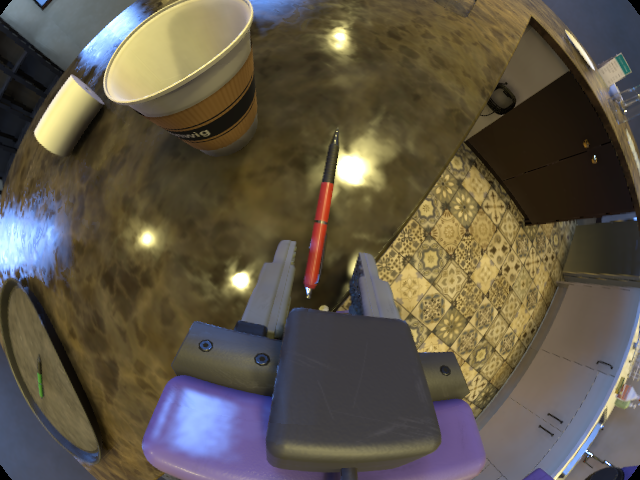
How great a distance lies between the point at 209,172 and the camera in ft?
0.590

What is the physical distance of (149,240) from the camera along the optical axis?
174mm

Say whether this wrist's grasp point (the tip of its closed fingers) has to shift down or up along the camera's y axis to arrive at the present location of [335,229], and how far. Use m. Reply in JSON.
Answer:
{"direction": "up", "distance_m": 0.025}

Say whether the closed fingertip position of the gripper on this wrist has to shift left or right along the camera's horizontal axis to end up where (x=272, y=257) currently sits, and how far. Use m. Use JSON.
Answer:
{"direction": "left", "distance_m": 0.040}

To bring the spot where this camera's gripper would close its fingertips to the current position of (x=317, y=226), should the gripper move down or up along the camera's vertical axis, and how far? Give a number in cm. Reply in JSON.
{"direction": "up", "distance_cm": 2.6}

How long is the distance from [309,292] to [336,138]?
12.4 cm

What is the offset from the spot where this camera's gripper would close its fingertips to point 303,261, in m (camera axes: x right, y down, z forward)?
(-0.016, 0.000, 0.024)

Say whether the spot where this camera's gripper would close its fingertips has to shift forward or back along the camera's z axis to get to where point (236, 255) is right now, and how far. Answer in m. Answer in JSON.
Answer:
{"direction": "forward", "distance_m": 0.021}

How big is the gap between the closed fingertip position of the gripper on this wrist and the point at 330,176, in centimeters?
6.8

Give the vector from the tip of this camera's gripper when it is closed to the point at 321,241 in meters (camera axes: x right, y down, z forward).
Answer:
(-0.002, -0.015, 0.017)

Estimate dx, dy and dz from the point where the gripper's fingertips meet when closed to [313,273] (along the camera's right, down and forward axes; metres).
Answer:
(-0.008, 0.008, 0.015)

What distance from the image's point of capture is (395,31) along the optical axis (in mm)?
200

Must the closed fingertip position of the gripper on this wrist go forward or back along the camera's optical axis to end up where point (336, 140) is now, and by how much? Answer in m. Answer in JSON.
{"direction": "forward", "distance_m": 0.022}

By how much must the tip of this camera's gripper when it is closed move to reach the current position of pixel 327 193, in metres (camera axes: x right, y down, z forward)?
(0.003, -0.051, 0.018)

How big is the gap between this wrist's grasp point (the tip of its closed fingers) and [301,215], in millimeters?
47

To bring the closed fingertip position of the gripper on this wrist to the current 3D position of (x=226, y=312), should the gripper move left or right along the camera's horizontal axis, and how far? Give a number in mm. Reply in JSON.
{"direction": "left", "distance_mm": 79}

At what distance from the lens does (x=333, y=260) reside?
0.602ft

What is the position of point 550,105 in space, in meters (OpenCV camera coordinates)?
(1.007, -0.587, 0.546)
